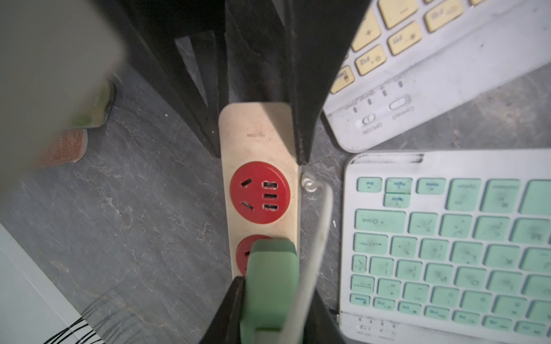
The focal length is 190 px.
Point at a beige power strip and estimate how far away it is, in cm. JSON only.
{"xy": [257, 138], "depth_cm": 10.3}
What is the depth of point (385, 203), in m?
0.122
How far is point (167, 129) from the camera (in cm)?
15.4
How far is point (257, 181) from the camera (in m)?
0.105
